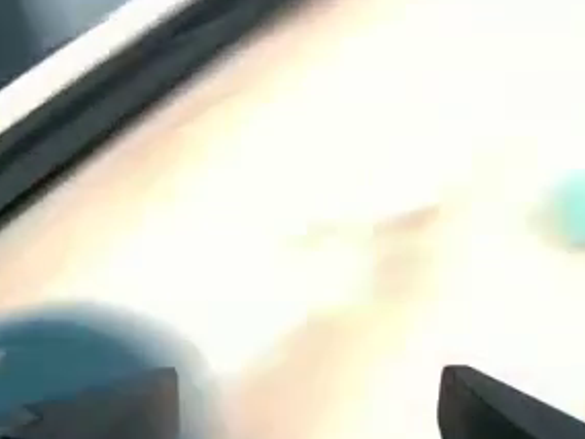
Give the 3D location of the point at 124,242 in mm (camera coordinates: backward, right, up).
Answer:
(-242, -62, -9)

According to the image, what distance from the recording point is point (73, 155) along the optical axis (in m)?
0.252

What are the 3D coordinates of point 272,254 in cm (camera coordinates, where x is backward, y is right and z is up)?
(-25.1, -0.8, -1.3)

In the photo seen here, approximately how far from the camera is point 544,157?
0.946ft

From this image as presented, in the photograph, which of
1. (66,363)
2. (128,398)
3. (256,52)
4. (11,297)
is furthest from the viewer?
(256,52)

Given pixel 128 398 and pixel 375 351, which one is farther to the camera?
pixel 375 351

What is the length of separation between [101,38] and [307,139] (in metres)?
0.090

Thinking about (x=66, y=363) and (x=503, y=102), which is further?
(x=503, y=102)

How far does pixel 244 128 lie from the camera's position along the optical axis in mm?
269

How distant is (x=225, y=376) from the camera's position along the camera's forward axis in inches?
9.05

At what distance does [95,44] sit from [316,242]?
115 mm

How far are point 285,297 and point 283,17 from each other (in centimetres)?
12.4

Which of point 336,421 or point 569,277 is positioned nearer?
point 336,421

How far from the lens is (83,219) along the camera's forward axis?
24.3 cm

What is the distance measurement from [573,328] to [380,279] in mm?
77

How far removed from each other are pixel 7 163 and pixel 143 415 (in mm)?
177

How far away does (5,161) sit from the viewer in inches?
9.21

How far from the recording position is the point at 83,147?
0.831 ft

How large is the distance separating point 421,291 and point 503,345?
3.6 centimetres

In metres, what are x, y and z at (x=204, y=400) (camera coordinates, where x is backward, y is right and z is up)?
(-0.225, -0.031, -0.063)

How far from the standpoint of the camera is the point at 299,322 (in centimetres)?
24.2

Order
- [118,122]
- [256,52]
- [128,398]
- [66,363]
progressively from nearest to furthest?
[128,398], [66,363], [118,122], [256,52]

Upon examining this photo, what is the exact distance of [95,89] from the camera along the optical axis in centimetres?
25.3
